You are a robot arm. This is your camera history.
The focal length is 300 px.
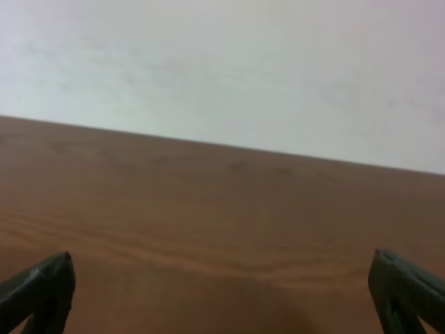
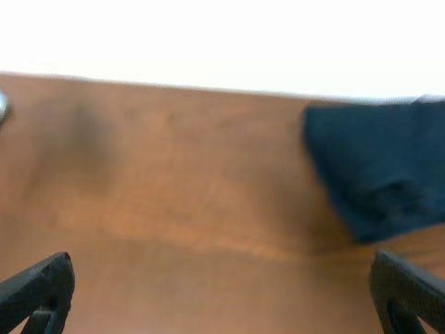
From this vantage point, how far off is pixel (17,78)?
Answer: 699 mm
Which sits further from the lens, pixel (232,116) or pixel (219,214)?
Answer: pixel (232,116)
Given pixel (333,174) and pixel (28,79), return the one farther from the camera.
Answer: pixel (28,79)
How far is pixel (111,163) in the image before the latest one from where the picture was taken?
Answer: 508 mm
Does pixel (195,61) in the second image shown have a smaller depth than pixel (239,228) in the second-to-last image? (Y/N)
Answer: N
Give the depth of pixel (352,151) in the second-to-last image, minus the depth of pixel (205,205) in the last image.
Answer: 122 mm
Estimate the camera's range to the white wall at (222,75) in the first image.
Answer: 561 mm
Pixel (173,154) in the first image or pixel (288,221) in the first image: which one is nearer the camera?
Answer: pixel (288,221) in the first image
